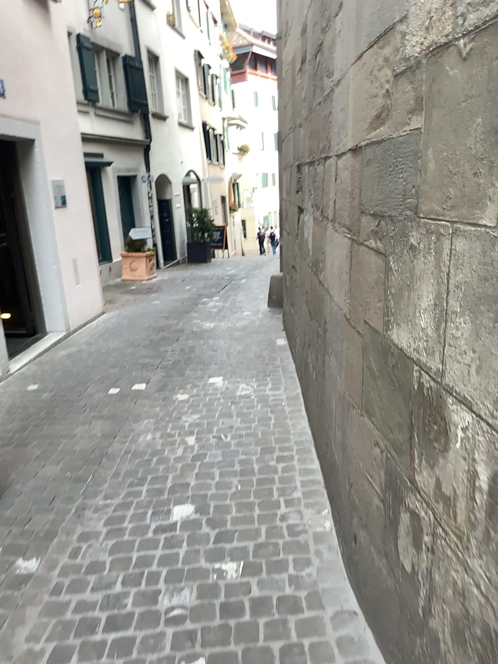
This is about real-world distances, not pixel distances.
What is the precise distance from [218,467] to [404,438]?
1.79m

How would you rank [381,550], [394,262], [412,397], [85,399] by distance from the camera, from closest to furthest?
[412,397] → [394,262] → [381,550] → [85,399]

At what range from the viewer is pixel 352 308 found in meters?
2.01

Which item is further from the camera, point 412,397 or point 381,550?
point 381,550

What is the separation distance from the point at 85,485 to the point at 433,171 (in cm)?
254

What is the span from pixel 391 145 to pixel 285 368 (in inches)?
135

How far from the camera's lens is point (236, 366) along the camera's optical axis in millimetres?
4961

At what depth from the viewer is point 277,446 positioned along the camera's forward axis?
327 centimetres

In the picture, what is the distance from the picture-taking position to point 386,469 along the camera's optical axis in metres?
1.65

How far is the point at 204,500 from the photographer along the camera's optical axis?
2.75 metres

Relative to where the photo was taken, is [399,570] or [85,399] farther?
[85,399]

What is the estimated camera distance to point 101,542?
97.9 inches

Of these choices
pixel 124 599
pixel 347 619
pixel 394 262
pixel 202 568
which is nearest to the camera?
pixel 394 262

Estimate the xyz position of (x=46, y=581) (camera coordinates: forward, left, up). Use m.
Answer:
(2.27, 0.82, -1.05)

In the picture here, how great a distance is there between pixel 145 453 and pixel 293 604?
1.55 metres

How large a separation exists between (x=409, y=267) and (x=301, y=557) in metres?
1.42

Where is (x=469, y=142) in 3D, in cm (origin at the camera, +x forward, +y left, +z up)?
(102, -41, 33)

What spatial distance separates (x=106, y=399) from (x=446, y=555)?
3.43 metres

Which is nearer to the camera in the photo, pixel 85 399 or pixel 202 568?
pixel 202 568

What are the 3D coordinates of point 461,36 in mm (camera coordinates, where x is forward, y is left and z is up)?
(1045, -403, 544)

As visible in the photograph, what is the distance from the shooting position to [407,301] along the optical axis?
4.58 ft

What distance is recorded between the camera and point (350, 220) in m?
2.04

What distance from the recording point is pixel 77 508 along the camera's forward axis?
2793mm
